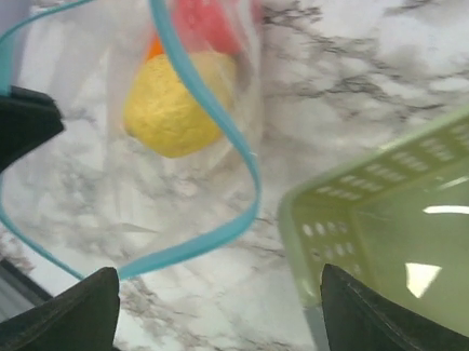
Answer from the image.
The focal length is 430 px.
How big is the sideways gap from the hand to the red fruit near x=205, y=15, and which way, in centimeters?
1.3 cm to the left
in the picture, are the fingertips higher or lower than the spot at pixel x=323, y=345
higher
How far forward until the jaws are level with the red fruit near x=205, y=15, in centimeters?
21.5 cm
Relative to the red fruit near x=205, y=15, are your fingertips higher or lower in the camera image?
lower
